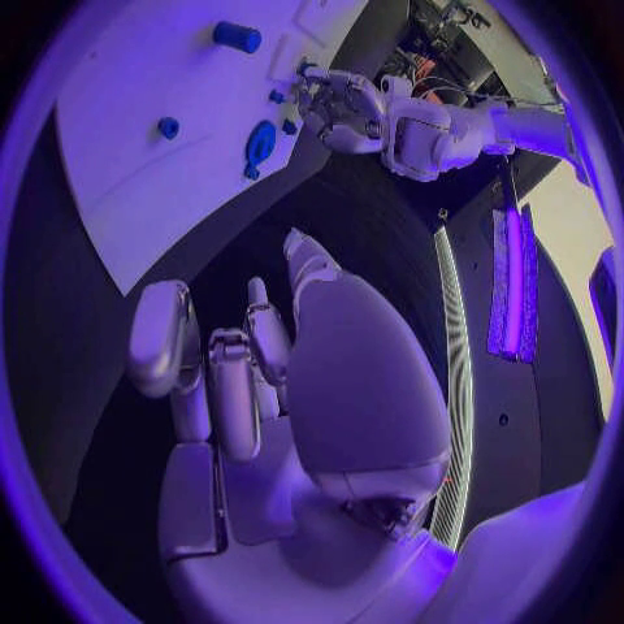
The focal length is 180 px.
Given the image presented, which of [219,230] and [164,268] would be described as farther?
[219,230]

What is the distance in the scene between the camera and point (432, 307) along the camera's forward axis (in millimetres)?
1433

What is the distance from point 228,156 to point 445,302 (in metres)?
2.167

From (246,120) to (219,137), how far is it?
45mm

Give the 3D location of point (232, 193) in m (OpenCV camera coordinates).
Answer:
(-0.122, -0.157, 0.251)

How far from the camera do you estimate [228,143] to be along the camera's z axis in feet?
0.557

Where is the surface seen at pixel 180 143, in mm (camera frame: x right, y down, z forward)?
(-117, -125, 110)

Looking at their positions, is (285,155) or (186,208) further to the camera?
(285,155)

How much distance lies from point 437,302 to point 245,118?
6.515 ft

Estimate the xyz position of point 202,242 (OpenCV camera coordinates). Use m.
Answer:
(-0.181, -0.097, 0.268)

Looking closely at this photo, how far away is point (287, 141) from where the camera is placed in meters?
0.293

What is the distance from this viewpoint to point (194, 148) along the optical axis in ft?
0.428

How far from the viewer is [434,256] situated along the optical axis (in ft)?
6.192

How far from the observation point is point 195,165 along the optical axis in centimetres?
14.8

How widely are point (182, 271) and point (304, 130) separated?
34.9 centimetres

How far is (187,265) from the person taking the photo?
264 mm

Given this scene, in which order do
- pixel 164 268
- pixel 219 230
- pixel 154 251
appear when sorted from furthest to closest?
pixel 219 230
pixel 164 268
pixel 154 251

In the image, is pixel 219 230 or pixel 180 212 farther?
pixel 219 230

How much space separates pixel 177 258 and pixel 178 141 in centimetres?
15.6

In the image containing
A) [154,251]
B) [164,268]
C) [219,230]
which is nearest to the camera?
[154,251]

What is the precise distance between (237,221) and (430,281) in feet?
6.316

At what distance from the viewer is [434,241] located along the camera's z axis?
83.40 inches

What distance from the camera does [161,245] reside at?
0.169 m
